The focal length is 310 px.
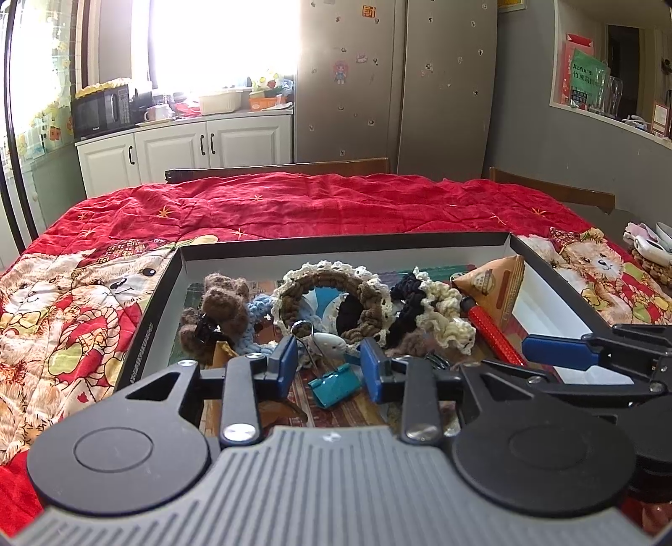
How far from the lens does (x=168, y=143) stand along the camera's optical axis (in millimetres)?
1454

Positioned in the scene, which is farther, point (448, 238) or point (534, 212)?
point (534, 212)

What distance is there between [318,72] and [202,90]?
3.056 ft

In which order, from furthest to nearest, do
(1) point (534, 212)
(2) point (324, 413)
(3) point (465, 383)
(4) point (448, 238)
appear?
(1) point (534, 212) > (4) point (448, 238) > (2) point (324, 413) > (3) point (465, 383)

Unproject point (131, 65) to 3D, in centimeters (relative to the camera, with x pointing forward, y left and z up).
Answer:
(142.0, 133.4, 133.6)

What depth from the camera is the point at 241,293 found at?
0.19 m

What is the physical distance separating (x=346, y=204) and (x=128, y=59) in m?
2.15

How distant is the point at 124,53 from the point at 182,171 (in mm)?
1840

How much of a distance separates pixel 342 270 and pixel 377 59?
1224mm

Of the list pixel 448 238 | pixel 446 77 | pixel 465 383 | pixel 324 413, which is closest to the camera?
pixel 465 383

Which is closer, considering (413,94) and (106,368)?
(106,368)

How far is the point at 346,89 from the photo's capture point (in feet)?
3.72

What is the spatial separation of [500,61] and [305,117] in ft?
3.35

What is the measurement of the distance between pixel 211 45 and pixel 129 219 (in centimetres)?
189.9

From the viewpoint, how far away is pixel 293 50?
1017 mm

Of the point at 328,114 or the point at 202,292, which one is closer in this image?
the point at 202,292

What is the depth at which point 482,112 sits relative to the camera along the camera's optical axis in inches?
48.41

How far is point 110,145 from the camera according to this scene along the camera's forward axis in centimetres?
137.5

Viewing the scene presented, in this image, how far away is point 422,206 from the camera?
427 millimetres

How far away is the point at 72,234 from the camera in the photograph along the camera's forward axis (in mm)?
342

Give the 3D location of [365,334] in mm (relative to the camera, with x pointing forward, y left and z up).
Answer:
(177, -19, -39)

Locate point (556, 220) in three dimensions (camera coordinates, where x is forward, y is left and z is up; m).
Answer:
(0.422, -0.374, 0.077)

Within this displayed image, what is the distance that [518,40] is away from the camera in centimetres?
96.4
